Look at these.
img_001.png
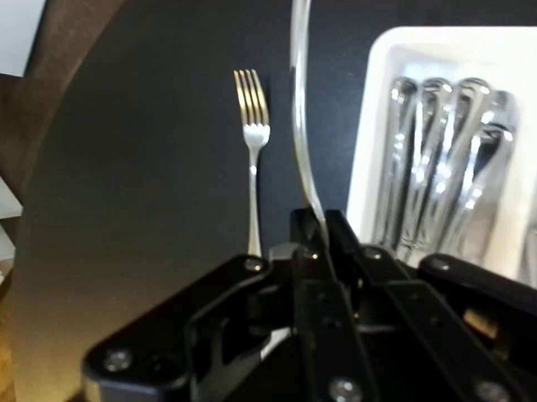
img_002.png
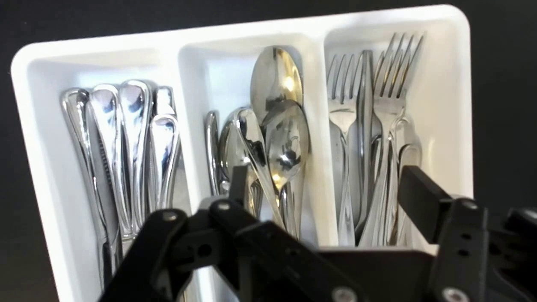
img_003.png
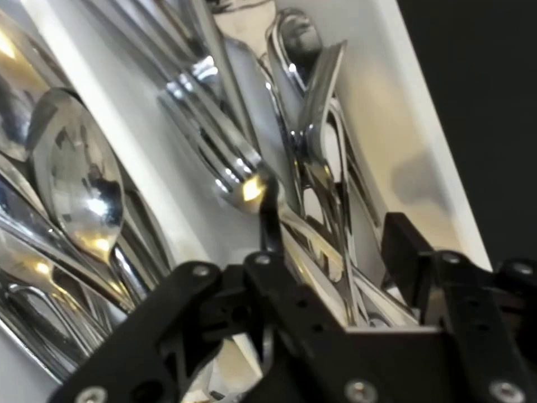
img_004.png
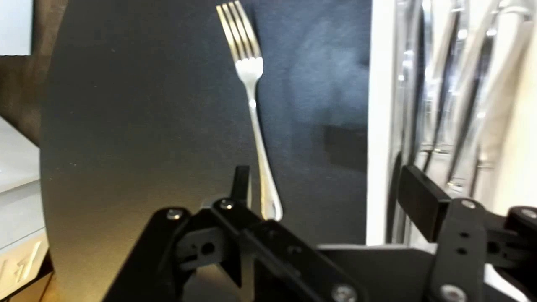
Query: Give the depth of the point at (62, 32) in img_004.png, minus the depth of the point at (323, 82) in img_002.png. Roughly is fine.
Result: 5in
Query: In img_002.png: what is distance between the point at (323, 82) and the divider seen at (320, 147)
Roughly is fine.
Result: about 2in
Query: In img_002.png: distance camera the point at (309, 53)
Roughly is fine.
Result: about 8in
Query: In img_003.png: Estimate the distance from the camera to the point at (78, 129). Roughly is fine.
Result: about 6in
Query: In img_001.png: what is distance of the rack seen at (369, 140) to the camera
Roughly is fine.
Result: about 11in
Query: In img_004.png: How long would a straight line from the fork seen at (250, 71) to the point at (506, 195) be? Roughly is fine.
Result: about 8in
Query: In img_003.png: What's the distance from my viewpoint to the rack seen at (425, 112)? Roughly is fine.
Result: about 6in
